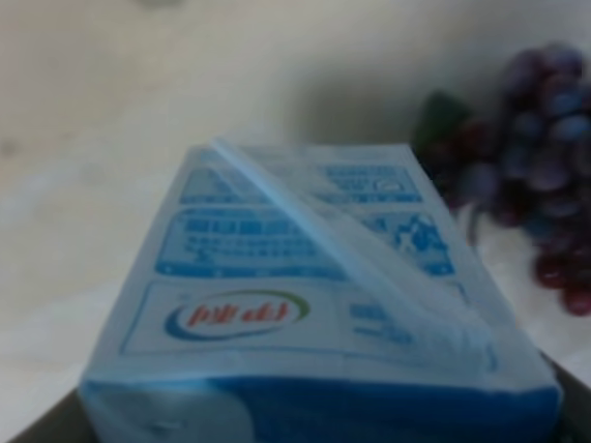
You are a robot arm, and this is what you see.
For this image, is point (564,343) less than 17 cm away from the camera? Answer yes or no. No.
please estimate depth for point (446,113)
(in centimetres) I'd say 30.7 cm.
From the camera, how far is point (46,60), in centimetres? Around 27.2 cm.
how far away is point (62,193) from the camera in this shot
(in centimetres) Approximately 28.5 cm.
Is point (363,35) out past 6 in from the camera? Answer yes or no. Yes.
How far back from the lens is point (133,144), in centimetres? Roughly 28.6 cm from the viewpoint.
